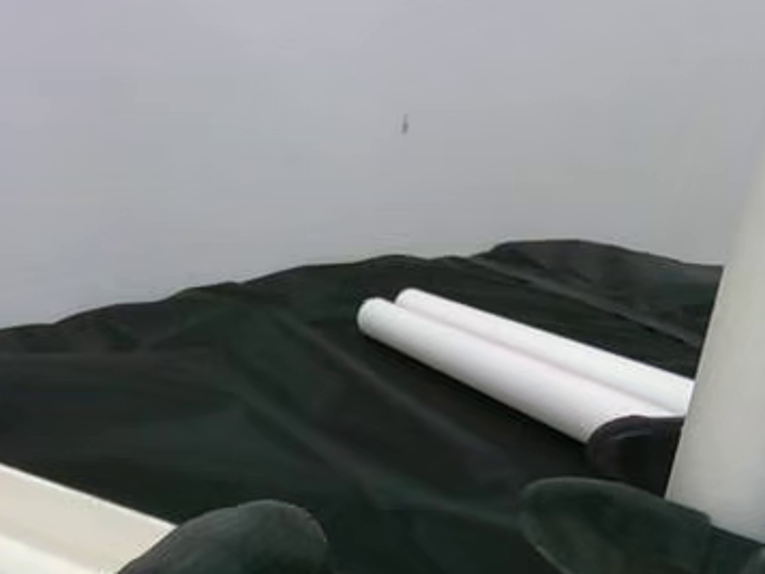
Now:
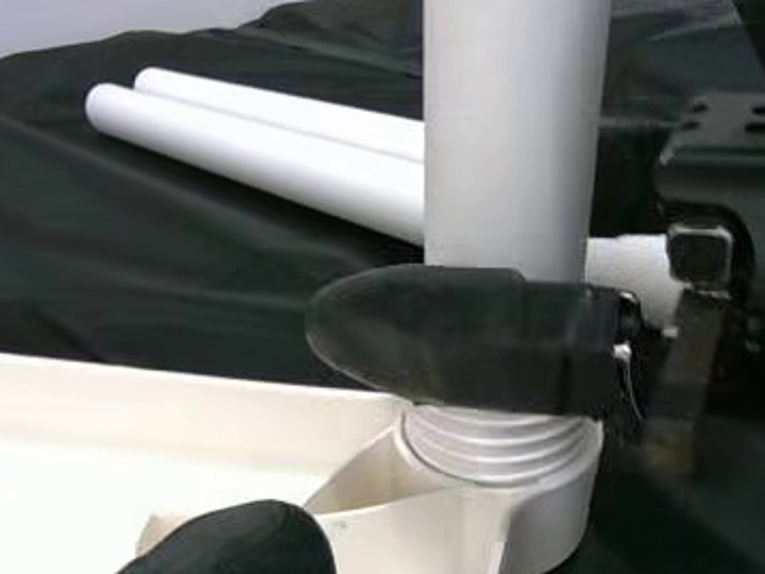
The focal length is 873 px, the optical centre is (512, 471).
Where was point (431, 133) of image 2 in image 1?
[698, 413]
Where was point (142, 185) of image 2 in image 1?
[392, 385]
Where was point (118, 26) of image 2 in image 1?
[381, 250]
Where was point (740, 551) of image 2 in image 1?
out of view
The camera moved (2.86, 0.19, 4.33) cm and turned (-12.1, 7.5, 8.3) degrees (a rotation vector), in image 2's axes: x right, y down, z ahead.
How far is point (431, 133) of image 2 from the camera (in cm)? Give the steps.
In image 1: (698, 413)
Lens distortion: small
With the camera's turn undone = (698, 413) rotated by (12.1, -7.5, -8.3) degrees = (562, 207)
Shift in x = 562 - 431 = 131 px
Pixels from centre = 562 - 512 = 50 px
Depth = (focal length * move right - pixels from centre * move ahead) / shift = (873 * 2.86 - 50 * 4.33) / 131 = (2496.78 - 216.5) / 131 = 2280.28 / 131 = 17.4 cm
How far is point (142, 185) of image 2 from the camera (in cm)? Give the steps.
In image 1: (392, 385)
Lens distortion: small
With the camera's turn undone = (392, 385) rotated by (12.1, -7.5, -8.3) degrees = (239, 216)
Shift in x = 239 - 142 = 97 px
Pixels from centre = 239 - 512 = -273 px
Depth = (focal length * move right - pixels from centre * move ahead) / shift = (873 * 2.86 - (-273) * 4.33) / 97 = (2496.78 - (-1182.09)) / 97 = 3678.87 / 97 = 37.9 cm
